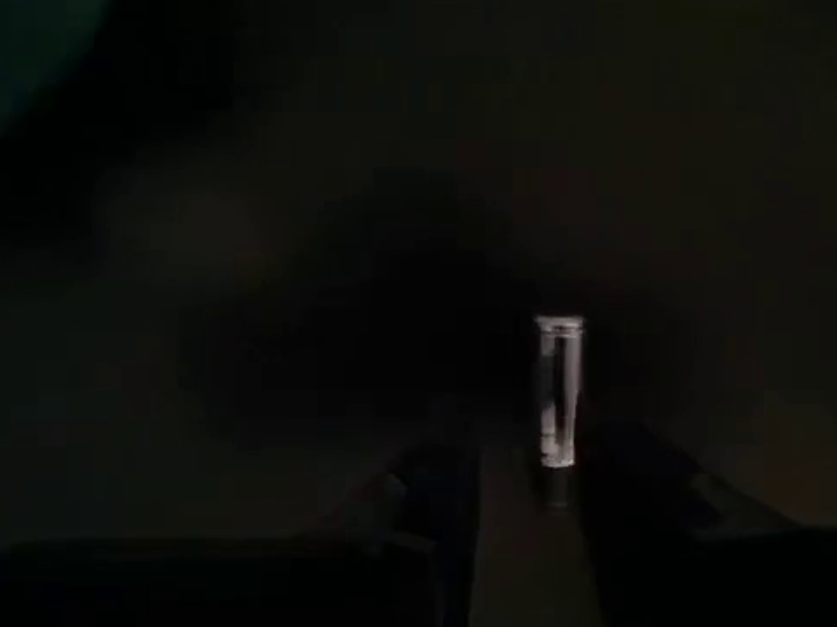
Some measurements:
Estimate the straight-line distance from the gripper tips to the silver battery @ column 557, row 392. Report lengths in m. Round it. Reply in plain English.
Around 0.03 metres, I'd say.
